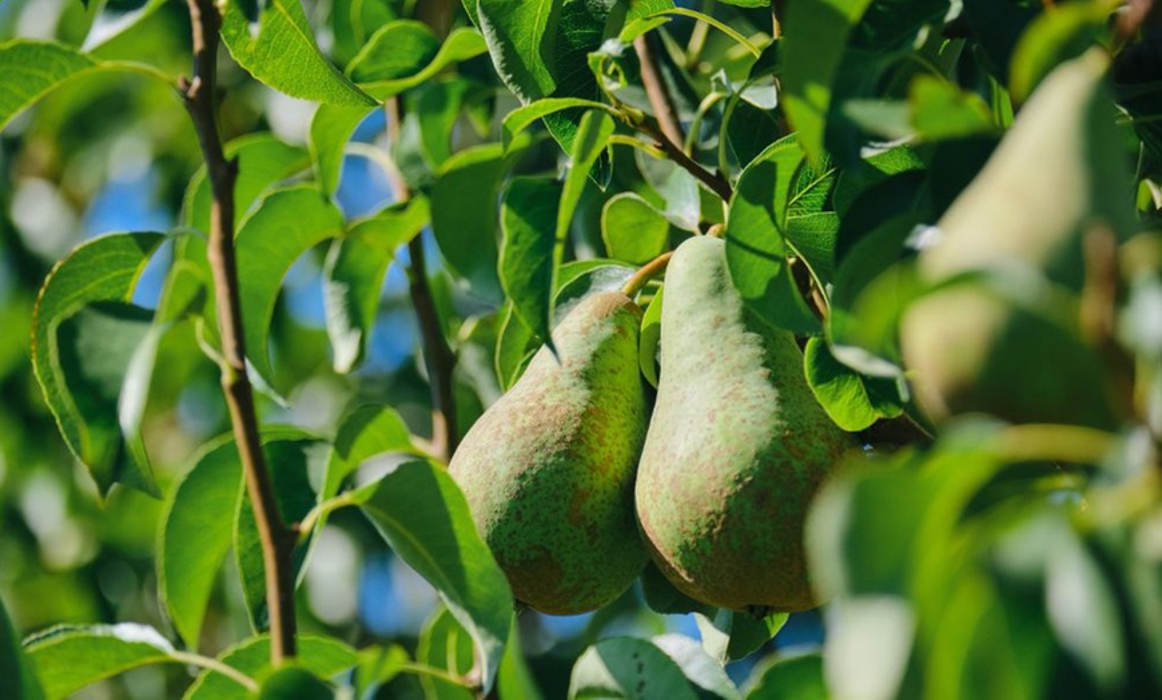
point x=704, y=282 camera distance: 69 cm
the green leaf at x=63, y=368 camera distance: 72 cm
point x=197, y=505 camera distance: 77 cm
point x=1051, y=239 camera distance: 51 cm
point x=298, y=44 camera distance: 72 cm
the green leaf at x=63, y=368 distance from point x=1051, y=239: 33 cm
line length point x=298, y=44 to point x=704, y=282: 14 cm
